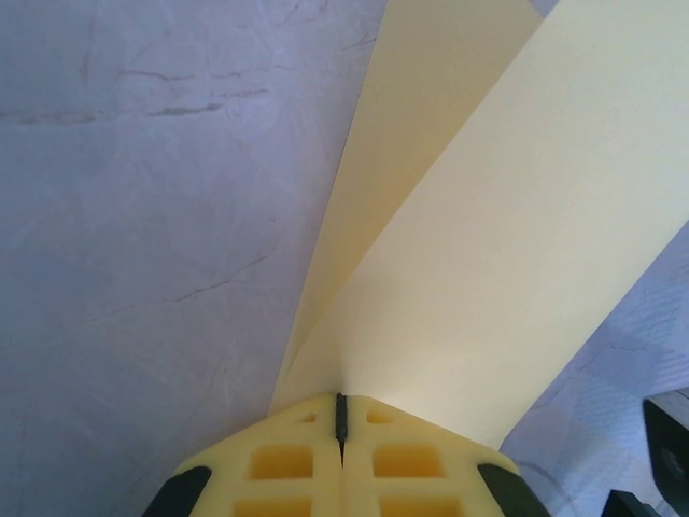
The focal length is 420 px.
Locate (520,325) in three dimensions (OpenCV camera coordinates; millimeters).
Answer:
(57, 20, 131)

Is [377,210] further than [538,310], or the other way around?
[538,310]

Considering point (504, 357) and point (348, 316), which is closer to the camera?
point (348, 316)

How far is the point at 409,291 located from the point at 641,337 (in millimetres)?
202

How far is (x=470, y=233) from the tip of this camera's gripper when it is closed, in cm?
5.2

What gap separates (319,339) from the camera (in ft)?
0.275

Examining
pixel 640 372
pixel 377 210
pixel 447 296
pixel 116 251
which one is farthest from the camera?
pixel 640 372

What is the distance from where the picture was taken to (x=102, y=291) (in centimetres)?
5.9

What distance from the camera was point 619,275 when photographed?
0.565ft

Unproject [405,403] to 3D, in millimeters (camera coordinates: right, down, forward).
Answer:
(17, 37, 108)

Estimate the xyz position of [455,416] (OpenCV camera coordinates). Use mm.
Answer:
(35, 46, 125)

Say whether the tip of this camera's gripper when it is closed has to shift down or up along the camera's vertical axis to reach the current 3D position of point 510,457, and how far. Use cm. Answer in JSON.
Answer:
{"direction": "down", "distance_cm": 4.2}

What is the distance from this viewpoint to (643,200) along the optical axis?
0.163m

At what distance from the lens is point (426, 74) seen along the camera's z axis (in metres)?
0.080

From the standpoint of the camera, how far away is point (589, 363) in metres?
0.188

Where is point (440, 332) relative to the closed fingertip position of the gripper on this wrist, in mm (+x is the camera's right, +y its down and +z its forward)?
(25, -17, 14)

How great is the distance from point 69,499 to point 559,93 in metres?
0.130

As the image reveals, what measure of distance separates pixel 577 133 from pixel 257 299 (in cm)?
9.9

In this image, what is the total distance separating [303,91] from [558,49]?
0.069 m

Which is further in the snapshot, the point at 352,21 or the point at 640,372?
the point at 640,372

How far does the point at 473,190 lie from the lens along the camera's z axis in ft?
0.317

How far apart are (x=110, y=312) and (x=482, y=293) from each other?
3.47 inches

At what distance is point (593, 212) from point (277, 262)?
4.54 inches

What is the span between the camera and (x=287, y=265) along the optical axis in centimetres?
7.6

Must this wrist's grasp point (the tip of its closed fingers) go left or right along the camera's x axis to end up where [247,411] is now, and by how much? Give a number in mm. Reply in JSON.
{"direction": "left", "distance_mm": 18}

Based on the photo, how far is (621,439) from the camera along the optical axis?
0.860 ft

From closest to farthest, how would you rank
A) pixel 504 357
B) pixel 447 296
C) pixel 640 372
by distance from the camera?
pixel 447 296, pixel 504 357, pixel 640 372
